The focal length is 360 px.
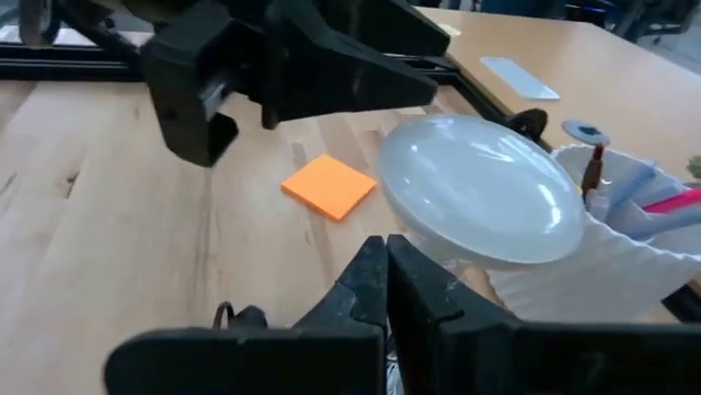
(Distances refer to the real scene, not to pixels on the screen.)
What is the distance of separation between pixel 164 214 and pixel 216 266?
0.08 m

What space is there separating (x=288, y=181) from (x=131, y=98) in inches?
10.52

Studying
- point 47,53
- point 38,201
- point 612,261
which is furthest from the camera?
point 47,53

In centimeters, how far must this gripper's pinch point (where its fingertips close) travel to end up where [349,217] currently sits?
25.4

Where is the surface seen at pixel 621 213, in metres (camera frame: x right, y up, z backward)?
(0.214, -0.014, -0.274)

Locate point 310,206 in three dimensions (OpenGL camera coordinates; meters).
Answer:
(-0.041, -0.012, -0.365)

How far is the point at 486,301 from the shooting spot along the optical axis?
0.07 m

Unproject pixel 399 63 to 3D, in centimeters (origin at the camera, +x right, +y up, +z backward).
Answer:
(2.2, 5.9, -15.7)

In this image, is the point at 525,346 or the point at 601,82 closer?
the point at 525,346

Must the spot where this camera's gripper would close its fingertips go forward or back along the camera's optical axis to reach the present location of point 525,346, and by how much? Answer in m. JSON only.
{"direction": "back", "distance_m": 0.075}

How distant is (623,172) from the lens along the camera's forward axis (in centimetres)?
27.8

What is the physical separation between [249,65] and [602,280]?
25.1 centimetres

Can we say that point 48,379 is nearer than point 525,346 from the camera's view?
No

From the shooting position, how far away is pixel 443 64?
0.65 m

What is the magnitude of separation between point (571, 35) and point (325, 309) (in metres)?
1.31

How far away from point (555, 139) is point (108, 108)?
64.5 centimetres

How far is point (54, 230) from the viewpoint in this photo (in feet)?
0.98

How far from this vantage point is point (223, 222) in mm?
335

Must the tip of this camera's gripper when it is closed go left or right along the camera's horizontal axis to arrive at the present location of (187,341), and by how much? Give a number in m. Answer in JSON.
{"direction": "left", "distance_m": 0.026}

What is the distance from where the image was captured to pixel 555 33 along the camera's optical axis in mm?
1057

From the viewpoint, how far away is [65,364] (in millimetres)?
228

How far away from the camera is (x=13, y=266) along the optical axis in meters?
0.27

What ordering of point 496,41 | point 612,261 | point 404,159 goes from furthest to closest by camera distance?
point 496,41 > point 612,261 > point 404,159

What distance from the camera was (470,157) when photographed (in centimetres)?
14.0

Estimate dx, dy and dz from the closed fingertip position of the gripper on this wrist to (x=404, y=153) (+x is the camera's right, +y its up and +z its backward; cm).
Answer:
(1.1, 3.5, -2.9)

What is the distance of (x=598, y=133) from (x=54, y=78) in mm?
832
